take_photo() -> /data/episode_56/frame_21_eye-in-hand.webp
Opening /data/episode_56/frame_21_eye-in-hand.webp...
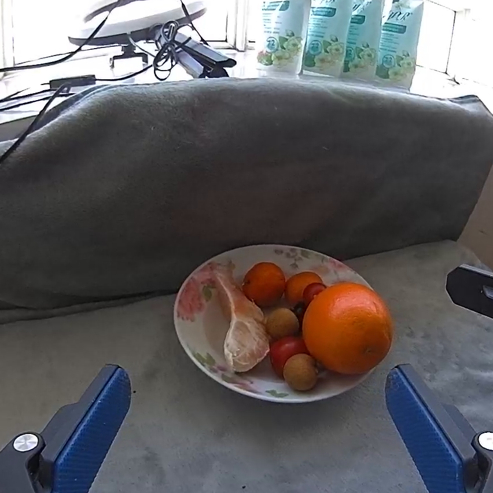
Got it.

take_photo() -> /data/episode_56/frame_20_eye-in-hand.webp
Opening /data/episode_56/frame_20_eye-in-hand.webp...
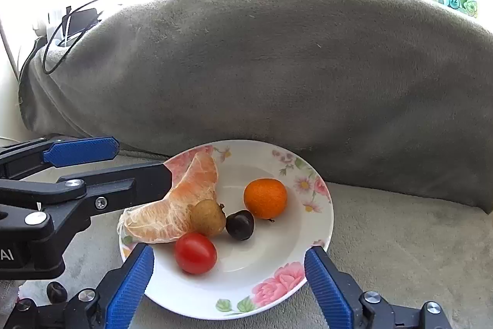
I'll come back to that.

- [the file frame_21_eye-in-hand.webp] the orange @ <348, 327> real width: 0.06 m
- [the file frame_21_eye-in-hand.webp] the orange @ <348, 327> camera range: 0.22 m
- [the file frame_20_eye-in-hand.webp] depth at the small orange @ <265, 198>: 0.19 m
